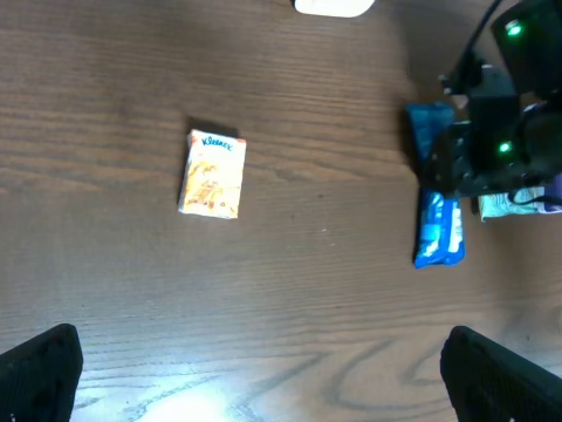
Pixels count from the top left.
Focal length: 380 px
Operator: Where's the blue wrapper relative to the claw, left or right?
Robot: right
